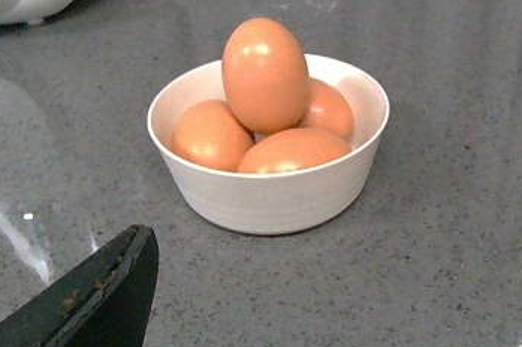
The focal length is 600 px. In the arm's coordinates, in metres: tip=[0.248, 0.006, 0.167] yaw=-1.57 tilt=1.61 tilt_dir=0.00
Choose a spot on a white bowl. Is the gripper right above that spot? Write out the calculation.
White bowl: at (272, 202)
Spot straight below the gripper: below the image
Offset right in the image ≈ -0.040 m
Offset up in the image ≈ 0.136 m
Image right, in the arm's axes = (cos(yaw), sin(yaw)) = (cos(-1.57), sin(-1.57)) = (0.001, -1.000)
Image up, in the arm's axes = (-sin(yaw), cos(yaw)) = (1.000, 0.001)
Move = offset right * image right + offset up * image up = -0.040 * (0.001, -1.000) + 0.136 * (1.000, 0.001) = (0.136, 0.040) m
Target = tip + move = (0.248, 0.006) + (0.136, 0.040) = (0.384, 0.046) m
Distance to move = sqrt(0.136^2 + 0.040^2) = 0.142 m
Lined up (within 0.02 m)? 0.142 >= 0.02, so no
